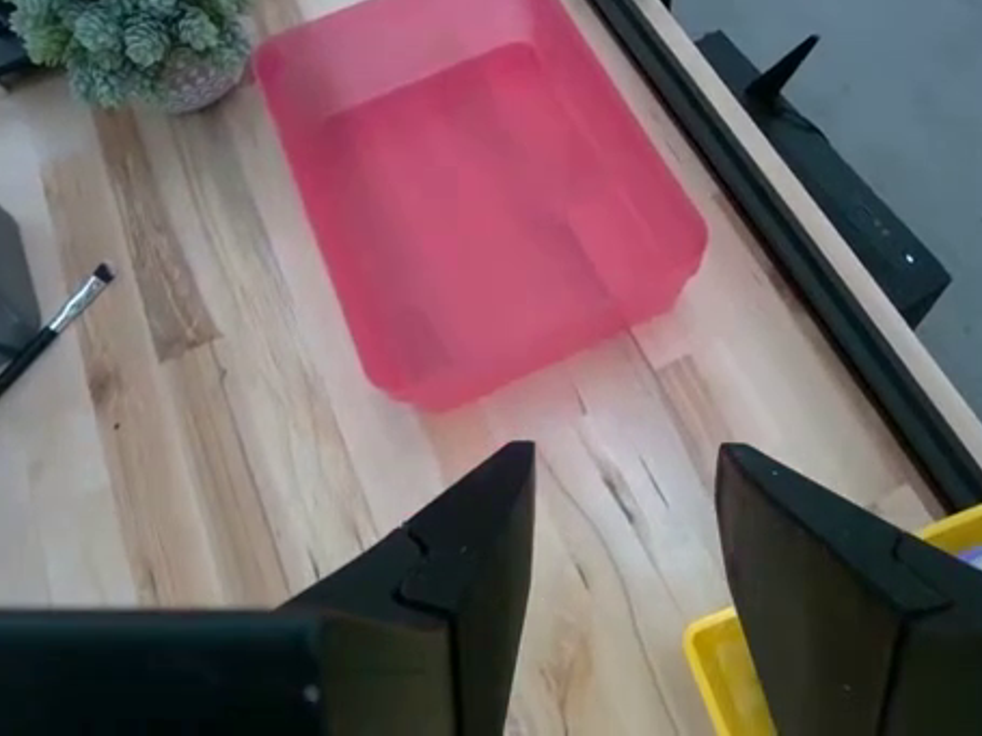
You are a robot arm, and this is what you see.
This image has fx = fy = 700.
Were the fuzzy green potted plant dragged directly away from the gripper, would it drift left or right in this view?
left

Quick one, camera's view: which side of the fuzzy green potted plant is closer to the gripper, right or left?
right

